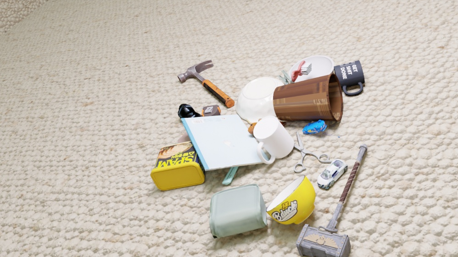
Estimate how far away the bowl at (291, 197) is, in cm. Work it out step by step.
Edges: (272, 218), (311, 183)
True size ≈ 11.7 cm
Size in the image = √((311 − 272)² + (218 − 183)²) = 52 px
Focal length ≈ 420 px
Distance = focal length × true size / size in the image = 420 × 11.7 / 52 = 94.5 cm
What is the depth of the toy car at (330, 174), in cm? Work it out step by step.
Edges: (344, 161), (319, 187)
True size ≈ 8.6 cm
Size in the image = √((344 − 319)² + (187 − 161)²) = 36 px
Distance = focal length × true size / size in the image = 420 × 8.6 / 36 = 100.3 cm
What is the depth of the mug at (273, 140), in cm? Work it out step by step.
Edges: (261, 118), (281, 158)
True size ≈ 11.5 cm
Size in the image = √((281 − 261)² + (158 − 118)²) = 45 px
Distance = focal length × true size / size in the image = 420 × 11.5 / 45 = 107.3 cm
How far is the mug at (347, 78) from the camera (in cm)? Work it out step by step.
Edges: (346, 63), (354, 95)
True size ≈ 10.0 cm
Size in the image = √((354 − 346)² + (95 − 63)²) = 33 px
Distance = focal length × true size / size in the image = 420 × 10.0 / 33 = 127.3 cm
